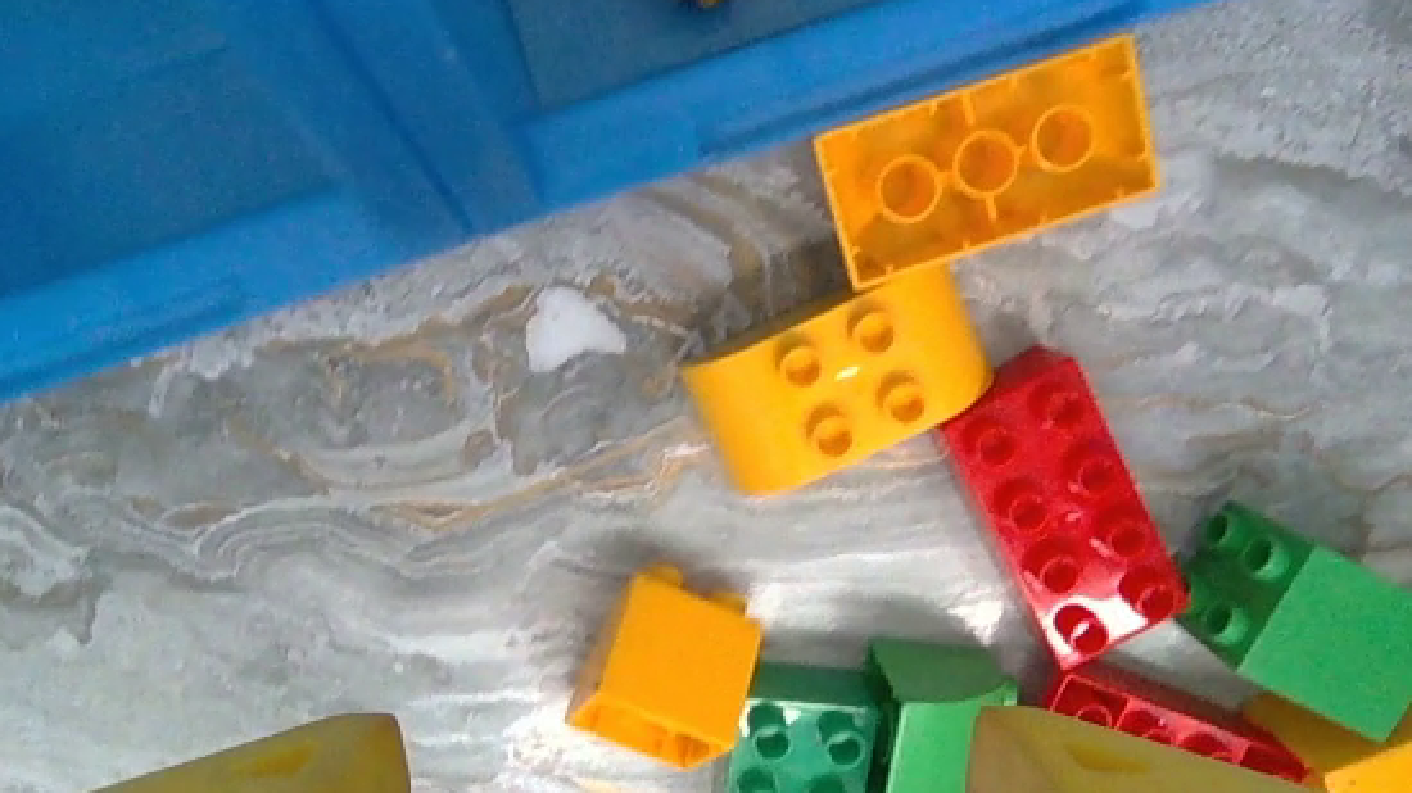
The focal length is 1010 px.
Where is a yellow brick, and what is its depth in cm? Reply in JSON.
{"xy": [661, 694], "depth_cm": 20.9}
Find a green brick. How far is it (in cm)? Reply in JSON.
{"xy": [1310, 624], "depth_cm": 20.6}
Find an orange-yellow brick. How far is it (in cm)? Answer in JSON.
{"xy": [1002, 157], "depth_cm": 19.8}
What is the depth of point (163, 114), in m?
0.209
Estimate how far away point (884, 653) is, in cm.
23.2
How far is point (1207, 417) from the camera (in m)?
0.230
